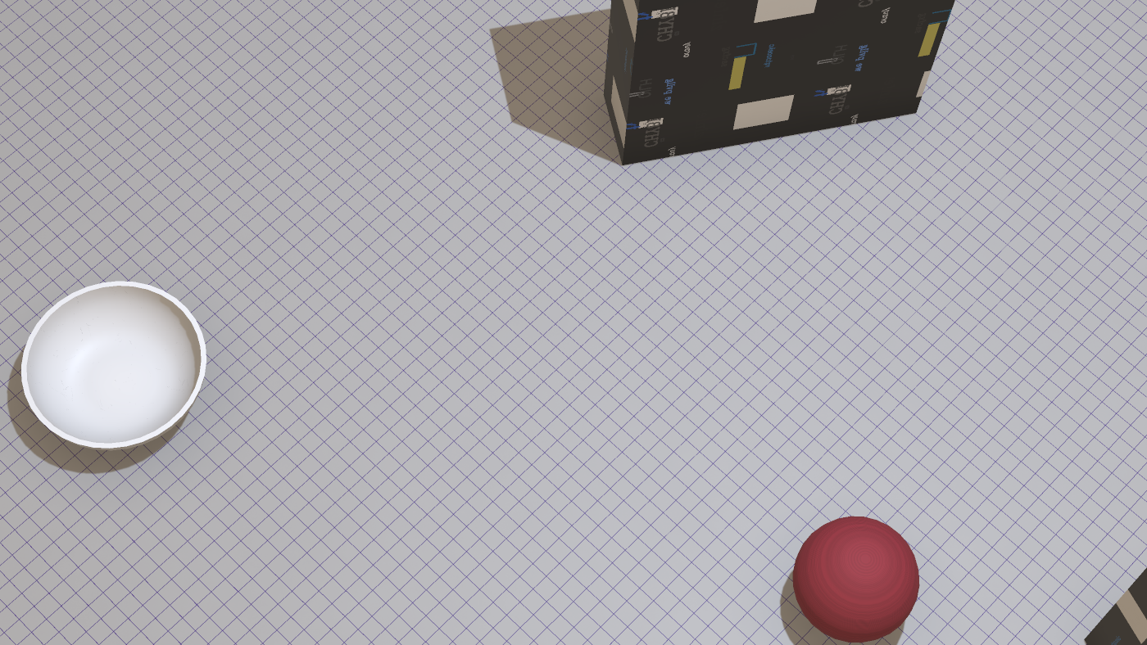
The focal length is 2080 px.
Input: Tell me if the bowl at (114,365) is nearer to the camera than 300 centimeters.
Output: Yes.
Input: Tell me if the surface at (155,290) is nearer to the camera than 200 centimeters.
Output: Yes.
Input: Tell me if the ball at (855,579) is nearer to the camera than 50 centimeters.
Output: No.
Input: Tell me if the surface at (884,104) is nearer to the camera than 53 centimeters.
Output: No.
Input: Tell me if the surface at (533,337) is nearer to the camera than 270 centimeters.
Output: Yes.
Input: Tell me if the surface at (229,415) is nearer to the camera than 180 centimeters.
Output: Yes.
